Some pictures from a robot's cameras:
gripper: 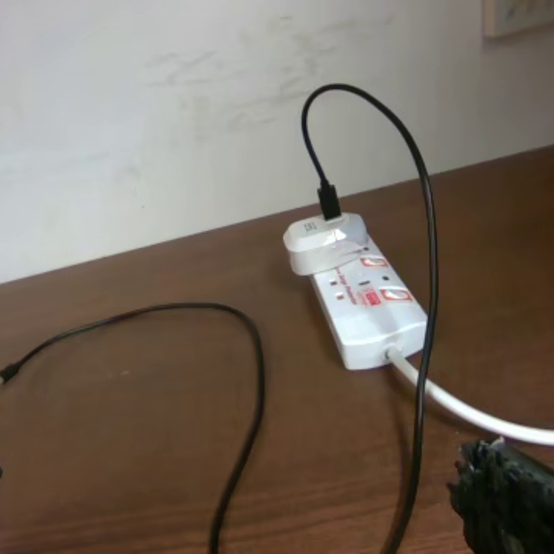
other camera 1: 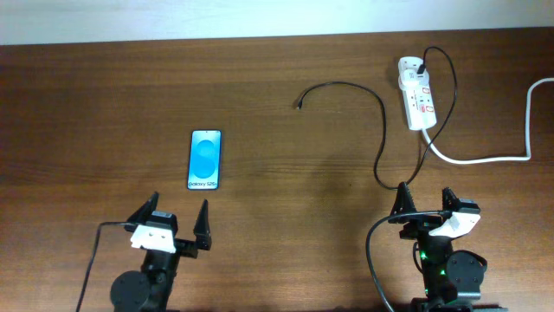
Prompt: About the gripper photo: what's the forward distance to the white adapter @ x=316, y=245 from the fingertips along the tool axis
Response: 32.0cm

